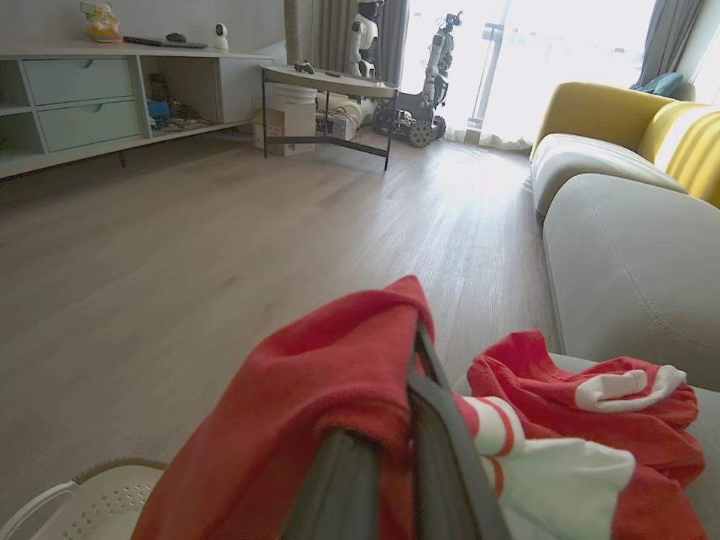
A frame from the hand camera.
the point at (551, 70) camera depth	3266 mm
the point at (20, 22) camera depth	1519 mm
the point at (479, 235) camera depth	1651 mm
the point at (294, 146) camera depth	2510 mm
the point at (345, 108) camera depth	3130 mm
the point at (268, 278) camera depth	1182 mm
